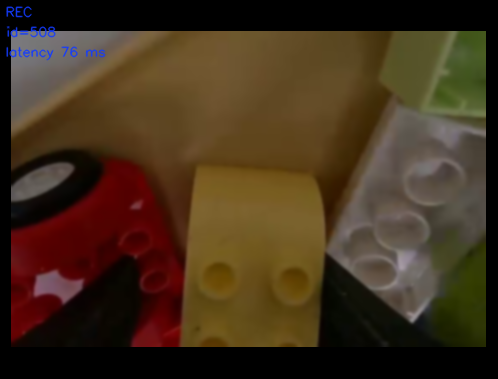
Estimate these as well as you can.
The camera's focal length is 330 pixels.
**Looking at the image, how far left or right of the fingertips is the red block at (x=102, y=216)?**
1.1 inches to the left

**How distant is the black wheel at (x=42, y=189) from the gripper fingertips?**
2.1 inches

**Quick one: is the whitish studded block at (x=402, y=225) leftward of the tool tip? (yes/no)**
no

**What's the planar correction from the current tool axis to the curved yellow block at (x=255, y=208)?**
0.3 inches to the right, 1.0 inches up

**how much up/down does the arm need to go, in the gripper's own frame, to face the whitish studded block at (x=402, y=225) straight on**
0.5 inches up

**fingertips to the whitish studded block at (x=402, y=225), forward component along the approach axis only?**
0.2 inches

